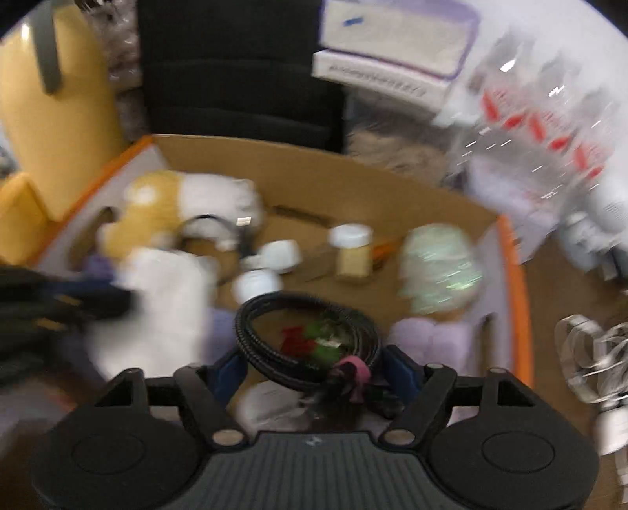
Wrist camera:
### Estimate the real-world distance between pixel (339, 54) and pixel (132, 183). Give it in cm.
19.3 centimeters.

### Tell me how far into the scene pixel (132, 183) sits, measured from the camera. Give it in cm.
20.4 centimeters.

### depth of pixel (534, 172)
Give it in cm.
24.3 centimeters.

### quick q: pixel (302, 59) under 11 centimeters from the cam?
No.

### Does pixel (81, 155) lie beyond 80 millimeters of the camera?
Yes.

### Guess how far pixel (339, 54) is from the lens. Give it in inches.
6.0 inches.

